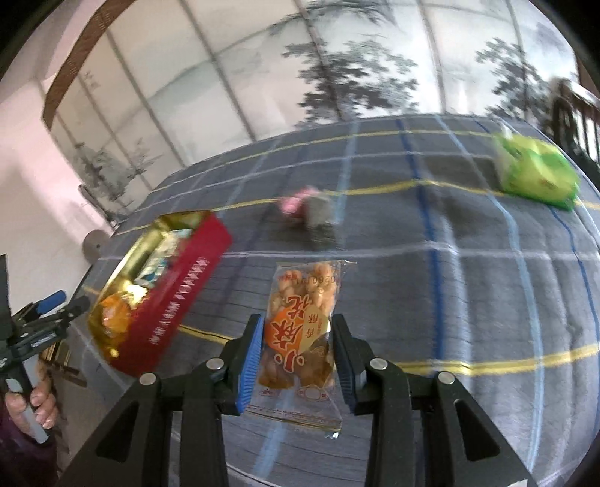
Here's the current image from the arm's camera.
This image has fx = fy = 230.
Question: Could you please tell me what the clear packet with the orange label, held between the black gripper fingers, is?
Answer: It is a clear plastic packet of brown snacks with an orange label.

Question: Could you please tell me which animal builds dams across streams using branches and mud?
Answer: The beaver.

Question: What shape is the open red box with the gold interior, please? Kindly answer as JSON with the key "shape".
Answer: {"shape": "rectangular"}

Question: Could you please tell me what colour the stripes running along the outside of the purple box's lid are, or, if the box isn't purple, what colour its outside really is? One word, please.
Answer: Red

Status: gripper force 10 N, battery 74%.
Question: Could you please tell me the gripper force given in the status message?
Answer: It is 10 N.

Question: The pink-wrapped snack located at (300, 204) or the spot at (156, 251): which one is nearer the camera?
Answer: The pink-wrapped snack located at (300, 204).

